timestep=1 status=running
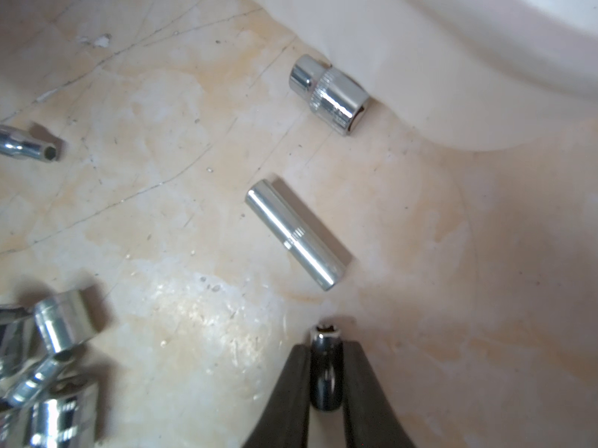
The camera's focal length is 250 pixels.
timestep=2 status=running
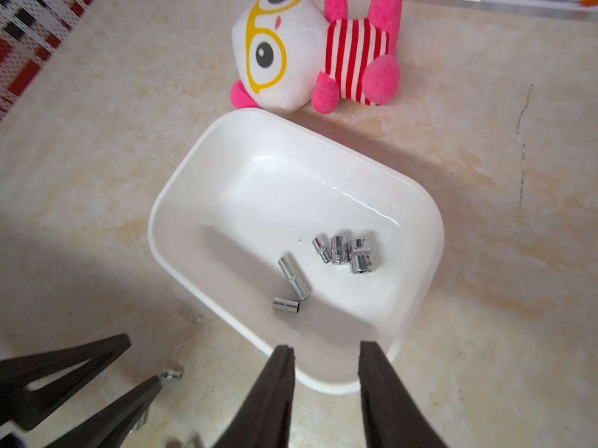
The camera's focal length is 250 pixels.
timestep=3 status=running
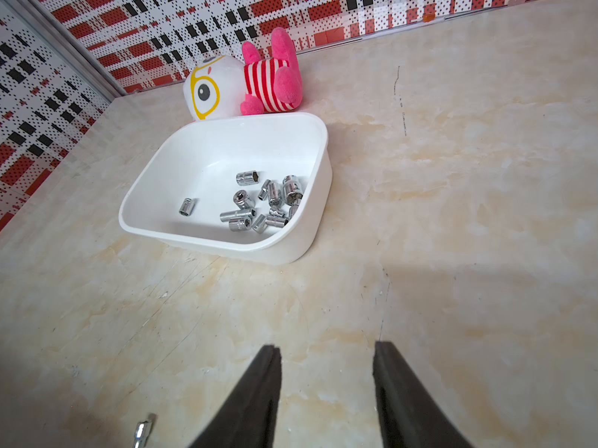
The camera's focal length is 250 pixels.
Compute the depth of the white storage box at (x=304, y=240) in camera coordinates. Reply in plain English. That's 251 mm.
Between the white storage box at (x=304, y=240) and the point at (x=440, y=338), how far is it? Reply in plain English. Looks like 141 mm.
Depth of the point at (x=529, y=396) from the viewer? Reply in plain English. Somewhere near 157 mm.
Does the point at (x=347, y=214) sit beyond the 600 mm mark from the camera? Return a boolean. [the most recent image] False
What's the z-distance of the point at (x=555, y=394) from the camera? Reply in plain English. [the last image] The point at (x=555, y=394) sits about 152 mm away.
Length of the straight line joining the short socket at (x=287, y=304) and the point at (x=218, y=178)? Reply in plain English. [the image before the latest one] I'd say 154 mm.
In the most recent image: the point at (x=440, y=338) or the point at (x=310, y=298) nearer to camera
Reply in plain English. the point at (x=440, y=338)
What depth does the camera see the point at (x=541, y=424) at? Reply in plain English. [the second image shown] 182 mm.
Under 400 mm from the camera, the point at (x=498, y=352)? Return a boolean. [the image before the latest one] True
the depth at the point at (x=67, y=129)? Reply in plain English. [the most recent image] Maybe 699 mm.
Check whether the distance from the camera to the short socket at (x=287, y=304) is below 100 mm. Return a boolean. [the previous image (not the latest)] False
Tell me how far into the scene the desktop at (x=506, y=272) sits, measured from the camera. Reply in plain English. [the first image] Estimated at 94 mm.
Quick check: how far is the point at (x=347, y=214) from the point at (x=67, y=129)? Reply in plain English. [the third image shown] My estimate is 798 mm.
